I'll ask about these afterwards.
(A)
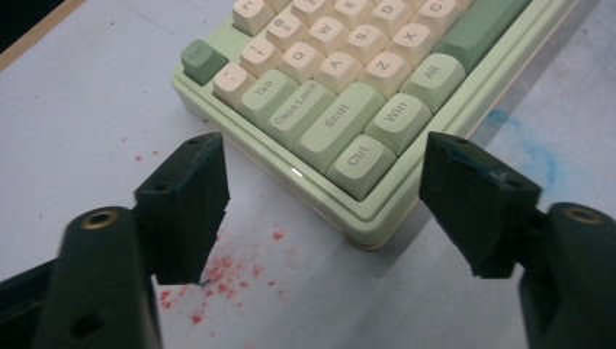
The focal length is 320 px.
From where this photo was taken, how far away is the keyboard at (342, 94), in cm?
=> About 13.3 centimetres.
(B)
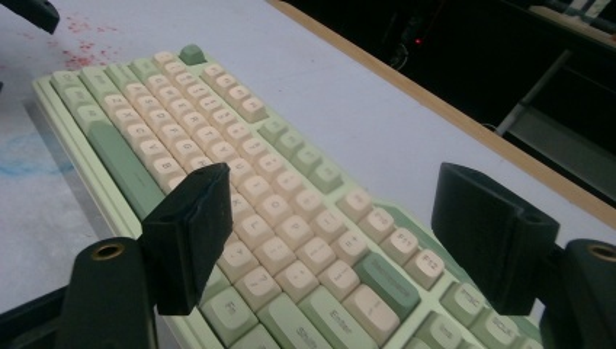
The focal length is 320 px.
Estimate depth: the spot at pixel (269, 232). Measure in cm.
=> About 18.0 centimetres.
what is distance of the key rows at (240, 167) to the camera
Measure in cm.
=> About 20.9 centimetres.
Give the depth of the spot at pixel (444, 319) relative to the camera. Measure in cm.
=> About 16.2 centimetres.
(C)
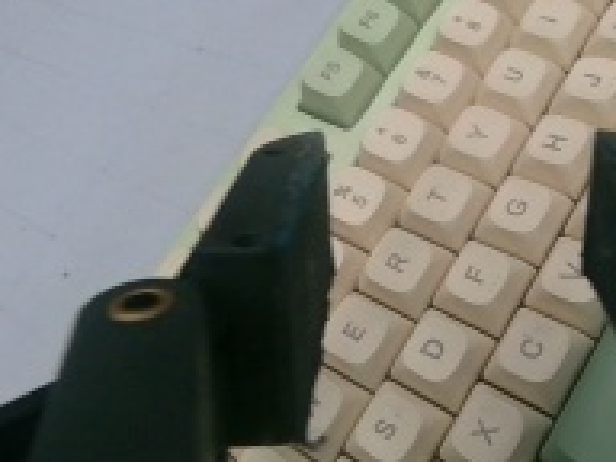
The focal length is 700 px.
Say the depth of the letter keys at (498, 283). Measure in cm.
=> About 14.7 centimetres.
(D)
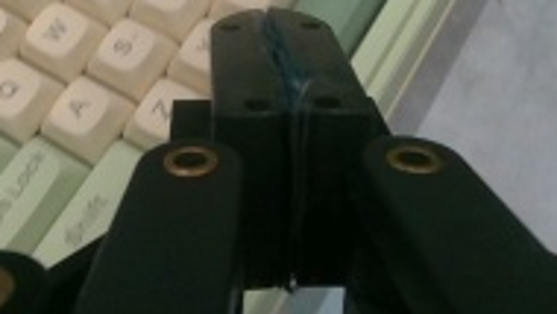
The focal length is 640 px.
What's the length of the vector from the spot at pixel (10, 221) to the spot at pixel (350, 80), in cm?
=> About 8.6 centimetres.
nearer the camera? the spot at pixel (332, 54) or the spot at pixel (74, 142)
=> The spot at pixel (332, 54).
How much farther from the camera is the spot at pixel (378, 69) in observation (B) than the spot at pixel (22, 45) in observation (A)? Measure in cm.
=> 16.4 centimetres.
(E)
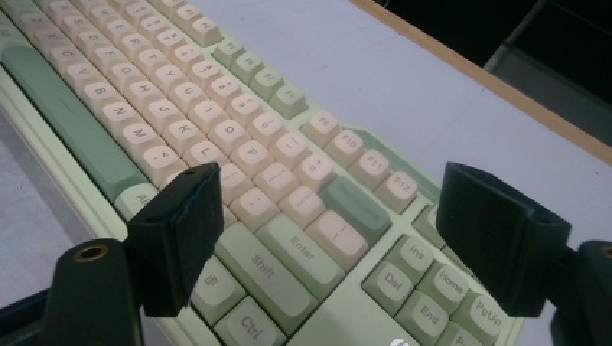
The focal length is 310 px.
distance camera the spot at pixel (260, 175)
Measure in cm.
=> About 15.8 centimetres.
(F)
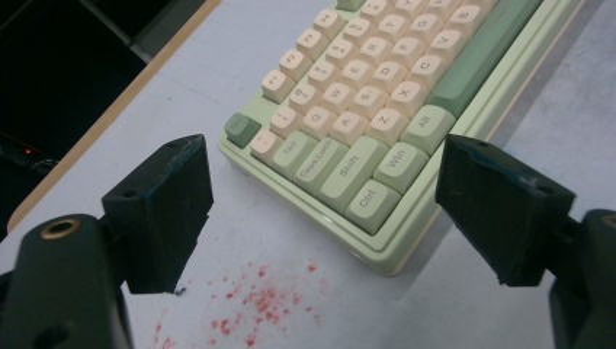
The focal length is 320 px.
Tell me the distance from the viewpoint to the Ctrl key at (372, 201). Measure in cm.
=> About 14.3 centimetres.
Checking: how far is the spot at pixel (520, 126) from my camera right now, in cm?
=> About 15.8 centimetres.
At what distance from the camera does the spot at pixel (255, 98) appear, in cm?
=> About 22.0 centimetres.
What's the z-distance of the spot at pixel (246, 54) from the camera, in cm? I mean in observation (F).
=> About 31.5 centimetres.
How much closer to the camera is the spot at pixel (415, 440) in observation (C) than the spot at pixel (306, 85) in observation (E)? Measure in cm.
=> 13.0 centimetres.
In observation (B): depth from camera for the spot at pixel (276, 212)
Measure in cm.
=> About 19.0 centimetres.
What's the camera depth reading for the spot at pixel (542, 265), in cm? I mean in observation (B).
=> About 6.9 centimetres.
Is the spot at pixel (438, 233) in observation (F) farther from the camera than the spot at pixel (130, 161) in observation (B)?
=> No.
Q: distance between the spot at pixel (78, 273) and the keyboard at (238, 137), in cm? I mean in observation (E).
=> About 11.7 centimetres.
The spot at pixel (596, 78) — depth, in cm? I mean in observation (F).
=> About 15.3 centimetres.
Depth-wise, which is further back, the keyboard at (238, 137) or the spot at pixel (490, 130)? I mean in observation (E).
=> The spot at pixel (490, 130).
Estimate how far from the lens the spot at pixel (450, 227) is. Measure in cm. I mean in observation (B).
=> About 9.2 centimetres.
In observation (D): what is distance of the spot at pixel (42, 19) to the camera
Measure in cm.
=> About 15.6 centimetres.
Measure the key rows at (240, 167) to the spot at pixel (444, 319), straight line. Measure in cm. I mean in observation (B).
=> About 14.7 centimetres.
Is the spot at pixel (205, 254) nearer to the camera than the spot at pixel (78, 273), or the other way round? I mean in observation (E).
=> The spot at pixel (78, 273).
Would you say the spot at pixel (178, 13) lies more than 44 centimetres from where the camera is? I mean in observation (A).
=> No.
